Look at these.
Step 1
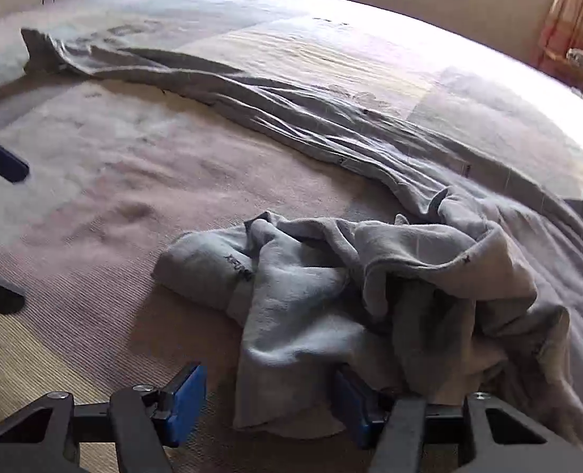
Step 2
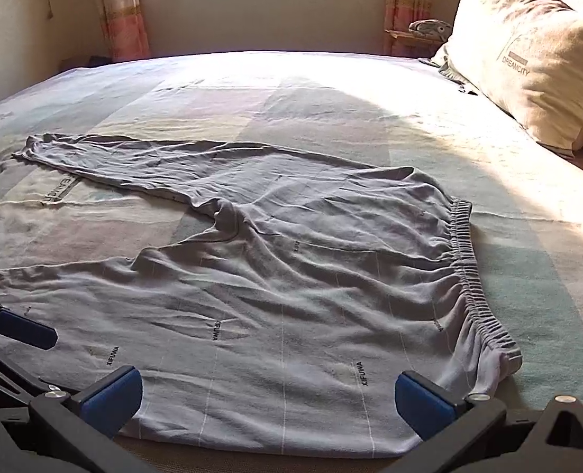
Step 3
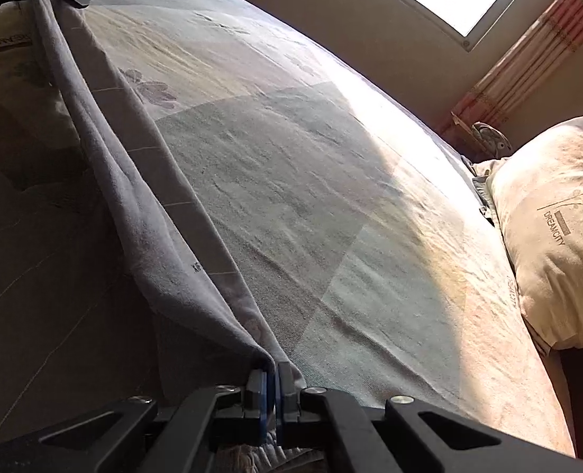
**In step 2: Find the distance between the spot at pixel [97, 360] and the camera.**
Approximately 267 millimeters.

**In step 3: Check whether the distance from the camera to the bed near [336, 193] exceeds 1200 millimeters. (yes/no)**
No

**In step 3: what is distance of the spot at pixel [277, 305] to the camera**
Maybe 296 millimeters.

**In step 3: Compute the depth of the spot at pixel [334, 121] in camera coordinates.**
Looks like 696 millimeters.

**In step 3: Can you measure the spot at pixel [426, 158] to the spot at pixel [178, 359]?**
912 millimeters

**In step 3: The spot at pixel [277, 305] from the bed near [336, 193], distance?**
Just about 230 millimeters.

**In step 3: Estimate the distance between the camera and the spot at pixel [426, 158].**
That's 948 millimeters.

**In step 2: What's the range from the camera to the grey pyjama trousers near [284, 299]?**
Maybe 321 millimeters.

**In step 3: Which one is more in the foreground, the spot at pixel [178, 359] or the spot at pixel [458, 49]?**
I'd say the spot at pixel [178, 359].

